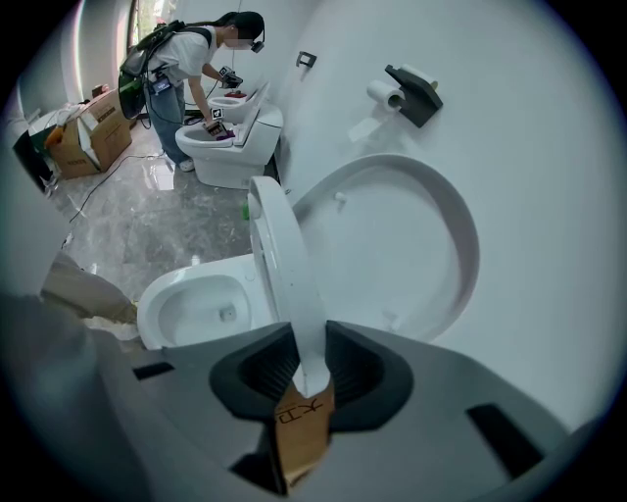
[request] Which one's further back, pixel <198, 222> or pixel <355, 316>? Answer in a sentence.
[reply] That's pixel <198, 222>.
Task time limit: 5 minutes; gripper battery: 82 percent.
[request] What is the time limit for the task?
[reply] 5 minutes
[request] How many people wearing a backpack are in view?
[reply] One
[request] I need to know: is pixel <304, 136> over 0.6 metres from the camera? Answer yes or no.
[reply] yes
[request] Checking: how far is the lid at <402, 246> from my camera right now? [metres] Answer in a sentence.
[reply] It's 0.205 metres away.
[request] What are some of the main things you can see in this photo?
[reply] Toilets, a person, cardboard box, paper roll holder
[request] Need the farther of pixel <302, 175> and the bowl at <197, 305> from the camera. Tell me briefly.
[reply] Pixel <302, 175>, I'd say.
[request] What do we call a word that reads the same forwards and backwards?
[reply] A word that reads the same in both directions is called a palindrome.
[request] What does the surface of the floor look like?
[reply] Shiny grey with a marbled pattern
